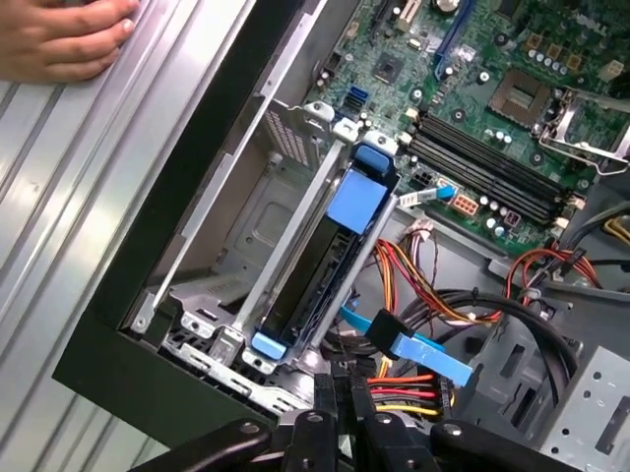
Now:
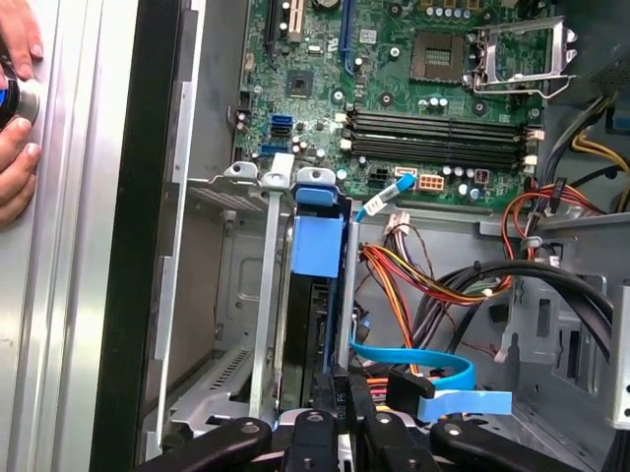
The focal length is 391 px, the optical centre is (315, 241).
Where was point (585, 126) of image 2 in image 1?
[622, 214]
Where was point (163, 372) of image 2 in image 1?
[182, 251]
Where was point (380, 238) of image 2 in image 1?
[398, 235]
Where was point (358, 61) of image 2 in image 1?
[449, 71]
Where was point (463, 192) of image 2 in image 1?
[489, 225]
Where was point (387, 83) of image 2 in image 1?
[465, 101]
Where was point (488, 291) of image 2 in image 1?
[475, 317]
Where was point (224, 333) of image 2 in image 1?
[225, 260]
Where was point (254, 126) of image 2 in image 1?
[331, 88]
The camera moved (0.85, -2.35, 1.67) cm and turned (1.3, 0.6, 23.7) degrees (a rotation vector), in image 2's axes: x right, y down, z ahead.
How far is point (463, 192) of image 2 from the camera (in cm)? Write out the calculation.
Match in image 1: (489, 225)
Lens distortion: small
With the camera's turn undone = (489, 225) rotated by (-1.3, -0.6, -23.7) degrees = (465, 166)
Shift in y = 166 − 192 = -26 px
Pixels from centre = 166 − 241 = -75 px
Depth = (focal length × move down − pixels from centre × move ahead) / shift = (391 × (-2.35) − (-75) × 1.67) / (-26) = (-918.85 − (-125.25)) / (-26) = -793.6 / (-26) = 30.5 cm
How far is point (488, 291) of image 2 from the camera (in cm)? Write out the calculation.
Match in image 1: (475, 317)
Lens distortion: small
With the camera's turn undone = (475, 317) rotated by (-1.3, -0.6, -23.7) degrees = (490, 256)
Shift in y = 256 − 291 = -35 px
Pixels from centre = 256 − 241 = 15 px
Depth = (focal length × move down − pixels from centre × move ahead) / shift = (391 × (-2.35) − 15 × 1.67) / (-35) = (-918.85 − 25.05) / (-35) = -943.9 / (-35) = 27.0 cm
